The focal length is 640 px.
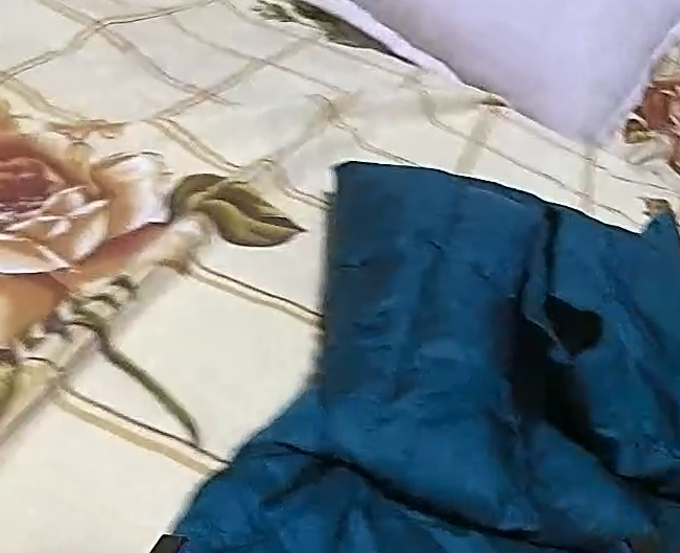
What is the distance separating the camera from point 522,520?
0.209m

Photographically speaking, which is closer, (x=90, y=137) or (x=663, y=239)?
(x=90, y=137)

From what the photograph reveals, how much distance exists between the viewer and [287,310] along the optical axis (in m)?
0.304

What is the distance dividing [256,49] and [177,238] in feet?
0.991

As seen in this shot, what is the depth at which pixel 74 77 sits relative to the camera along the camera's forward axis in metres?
0.403

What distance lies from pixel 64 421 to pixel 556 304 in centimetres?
21.0

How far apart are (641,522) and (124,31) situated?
0.481 metres

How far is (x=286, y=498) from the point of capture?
18.9 cm

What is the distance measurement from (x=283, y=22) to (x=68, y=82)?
0.289 meters

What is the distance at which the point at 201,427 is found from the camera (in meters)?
0.239

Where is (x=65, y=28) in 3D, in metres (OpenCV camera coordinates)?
(-0.211, -0.194, 0.437)

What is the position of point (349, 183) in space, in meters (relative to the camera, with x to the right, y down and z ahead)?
(0.005, -0.051, 0.348)

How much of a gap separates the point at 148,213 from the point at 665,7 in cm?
69.2

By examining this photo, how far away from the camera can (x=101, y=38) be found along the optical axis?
447mm

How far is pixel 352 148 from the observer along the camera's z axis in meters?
0.438

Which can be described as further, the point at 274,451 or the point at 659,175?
the point at 659,175

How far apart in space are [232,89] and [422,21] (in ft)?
0.899

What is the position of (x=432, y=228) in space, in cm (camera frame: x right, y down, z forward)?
(4.4, -2.3, 30.6)

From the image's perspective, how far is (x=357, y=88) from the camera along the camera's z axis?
0.518 meters

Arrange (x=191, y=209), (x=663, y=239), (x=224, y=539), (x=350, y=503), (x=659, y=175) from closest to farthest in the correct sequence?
(x=224, y=539)
(x=350, y=503)
(x=191, y=209)
(x=663, y=239)
(x=659, y=175)

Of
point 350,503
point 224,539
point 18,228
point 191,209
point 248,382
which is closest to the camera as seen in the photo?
point 224,539

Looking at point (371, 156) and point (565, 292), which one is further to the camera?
point (371, 156)

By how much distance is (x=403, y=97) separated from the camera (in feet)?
1.686
